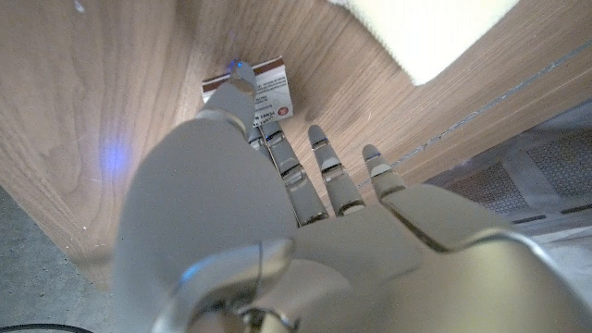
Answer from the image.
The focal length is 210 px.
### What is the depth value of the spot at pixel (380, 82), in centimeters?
17.9cm

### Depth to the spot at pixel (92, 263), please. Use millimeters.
376mm

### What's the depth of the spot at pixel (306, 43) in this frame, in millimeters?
129mm

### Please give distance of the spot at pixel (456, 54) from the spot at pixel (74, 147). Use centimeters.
26.9cm

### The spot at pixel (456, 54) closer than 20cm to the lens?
Yes

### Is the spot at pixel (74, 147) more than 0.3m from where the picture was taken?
No

